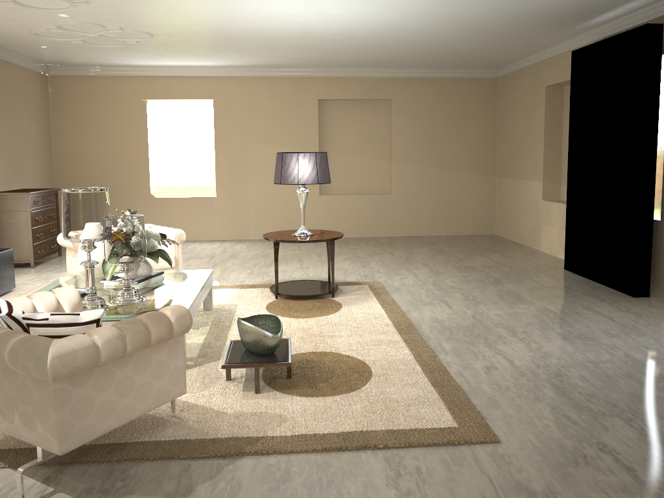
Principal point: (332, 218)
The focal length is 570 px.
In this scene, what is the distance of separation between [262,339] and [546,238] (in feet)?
16.1

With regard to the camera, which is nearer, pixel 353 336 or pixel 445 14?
pixel 353 336

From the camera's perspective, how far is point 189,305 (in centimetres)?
614

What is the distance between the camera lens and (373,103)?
26.9 ft

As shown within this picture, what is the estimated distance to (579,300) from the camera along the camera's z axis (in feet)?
14.9

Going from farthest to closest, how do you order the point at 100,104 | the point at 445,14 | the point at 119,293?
the point at 100,104, the point at 445,14, the point at 119,293

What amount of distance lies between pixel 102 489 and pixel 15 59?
6117mm

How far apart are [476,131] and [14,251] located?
238 inches

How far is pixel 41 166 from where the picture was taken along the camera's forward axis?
7391 mm

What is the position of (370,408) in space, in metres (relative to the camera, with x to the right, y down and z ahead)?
(0.18, 0.87, 2.62)

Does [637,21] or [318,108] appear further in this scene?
[318,108]

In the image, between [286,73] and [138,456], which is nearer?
[138,456]

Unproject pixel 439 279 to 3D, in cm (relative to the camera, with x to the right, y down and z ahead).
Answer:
(101, 57, 536)

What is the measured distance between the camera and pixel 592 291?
4.84m

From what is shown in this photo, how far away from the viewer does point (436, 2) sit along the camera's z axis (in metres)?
4.57

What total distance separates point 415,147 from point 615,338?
492 cm

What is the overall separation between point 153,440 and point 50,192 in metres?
5.05

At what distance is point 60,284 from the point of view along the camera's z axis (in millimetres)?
7404

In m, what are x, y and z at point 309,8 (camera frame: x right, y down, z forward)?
(-0.18, -1.73, 4.72)

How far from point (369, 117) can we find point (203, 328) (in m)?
5.06

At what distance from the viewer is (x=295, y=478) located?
6.81ft

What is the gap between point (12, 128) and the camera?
6637 millimetres

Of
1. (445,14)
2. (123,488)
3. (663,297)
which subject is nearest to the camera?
(123,488)
